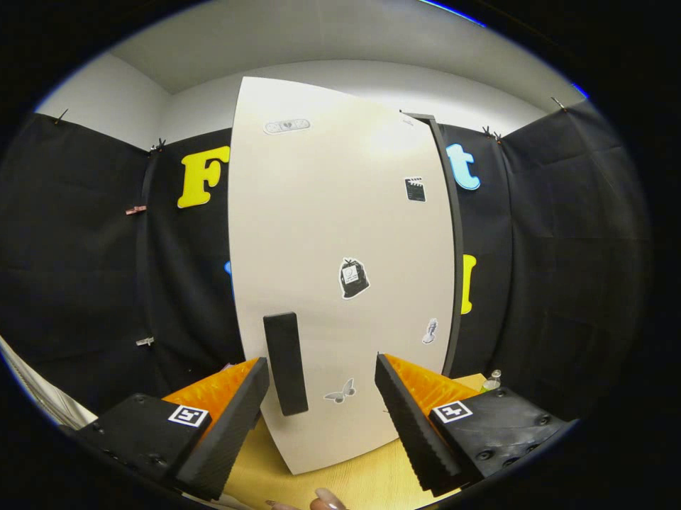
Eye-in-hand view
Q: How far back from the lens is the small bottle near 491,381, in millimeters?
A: Approximately 459 millimeters.
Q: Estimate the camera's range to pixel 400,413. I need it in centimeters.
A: Approximately 8.3 centimeters.
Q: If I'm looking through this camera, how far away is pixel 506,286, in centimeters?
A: Approximately 86.0 centimeters.
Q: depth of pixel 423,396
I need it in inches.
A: Approximately 3.3 inches.
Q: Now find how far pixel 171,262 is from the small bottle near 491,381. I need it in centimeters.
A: Approximately 127.2 centimeters.
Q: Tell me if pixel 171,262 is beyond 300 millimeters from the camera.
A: Yes.
